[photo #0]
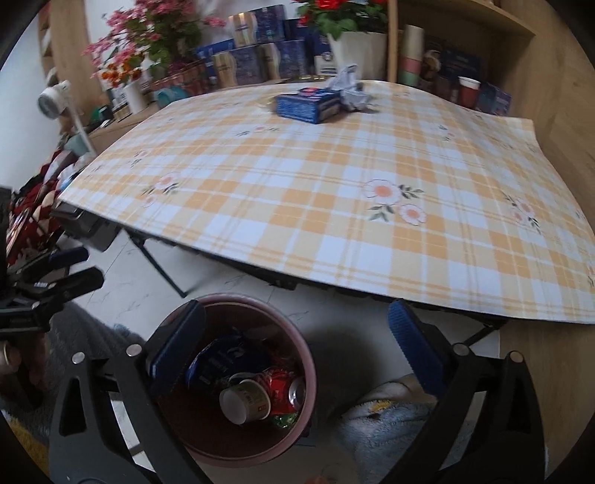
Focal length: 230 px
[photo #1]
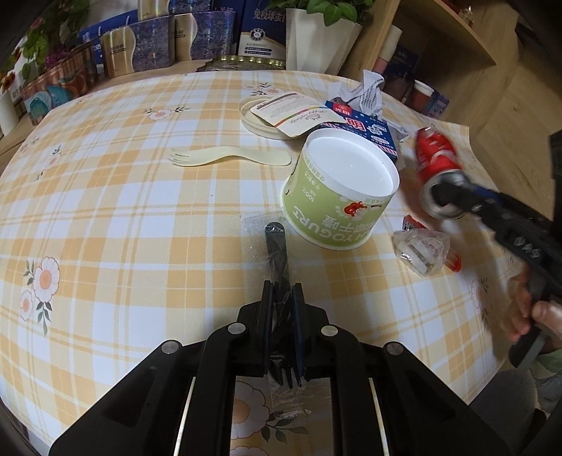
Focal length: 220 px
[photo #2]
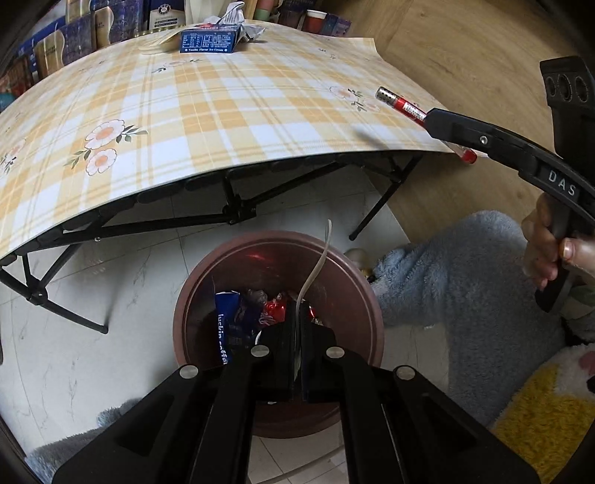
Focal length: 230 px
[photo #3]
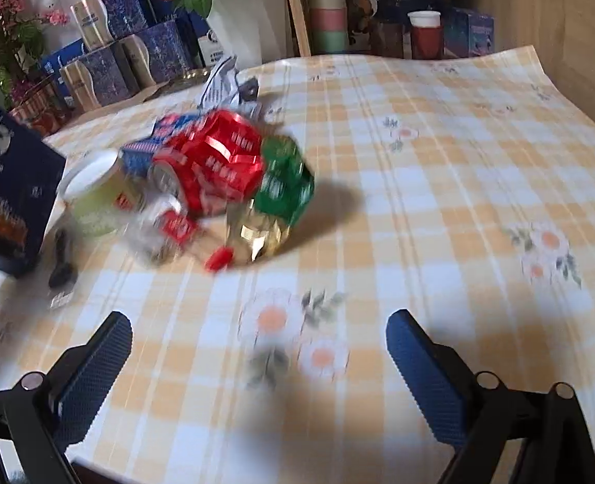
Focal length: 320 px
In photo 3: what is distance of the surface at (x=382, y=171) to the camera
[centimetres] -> Roughly 26.5 centimetres.
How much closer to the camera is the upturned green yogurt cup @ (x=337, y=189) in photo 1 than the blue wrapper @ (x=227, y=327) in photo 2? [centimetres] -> 18.2 centimetres.
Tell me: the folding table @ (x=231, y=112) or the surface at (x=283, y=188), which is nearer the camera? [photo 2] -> The folding table @ (x=231, y=112).
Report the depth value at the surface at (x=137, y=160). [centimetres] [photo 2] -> Roughly 11.7 centimetres.
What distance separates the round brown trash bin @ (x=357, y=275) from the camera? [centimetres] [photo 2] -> Roughly 30.5 centimetres.
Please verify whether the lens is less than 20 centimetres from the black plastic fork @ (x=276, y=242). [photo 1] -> Yes.
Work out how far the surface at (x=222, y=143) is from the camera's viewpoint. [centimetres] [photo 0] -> Roughly 31.5 centimetres.
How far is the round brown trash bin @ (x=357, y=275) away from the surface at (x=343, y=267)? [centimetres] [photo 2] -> Roughly 2.3 centimetres.
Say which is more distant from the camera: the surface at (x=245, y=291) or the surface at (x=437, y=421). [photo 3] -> The surface at (x=245, y=291).
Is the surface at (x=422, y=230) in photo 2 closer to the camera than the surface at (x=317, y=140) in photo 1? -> No.
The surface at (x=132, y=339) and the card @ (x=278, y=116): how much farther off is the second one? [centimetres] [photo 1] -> Roughly 11.0 centimetres.
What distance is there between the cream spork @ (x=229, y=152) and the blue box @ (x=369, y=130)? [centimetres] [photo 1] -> Roughly 14.8 centimetres.
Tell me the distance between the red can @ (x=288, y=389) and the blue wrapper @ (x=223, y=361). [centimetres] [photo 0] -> Roughly 12.6 centimetres.
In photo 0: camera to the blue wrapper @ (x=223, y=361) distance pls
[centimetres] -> Roughly 35.3 centimetres.
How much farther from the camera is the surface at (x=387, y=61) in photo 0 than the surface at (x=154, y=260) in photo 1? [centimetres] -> 35.8 centimetres.
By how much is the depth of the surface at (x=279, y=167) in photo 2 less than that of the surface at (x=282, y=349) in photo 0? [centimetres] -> 23.3 centimetres.
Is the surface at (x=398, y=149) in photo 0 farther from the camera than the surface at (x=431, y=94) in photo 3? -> No.
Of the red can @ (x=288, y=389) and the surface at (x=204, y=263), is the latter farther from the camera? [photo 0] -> Yes.
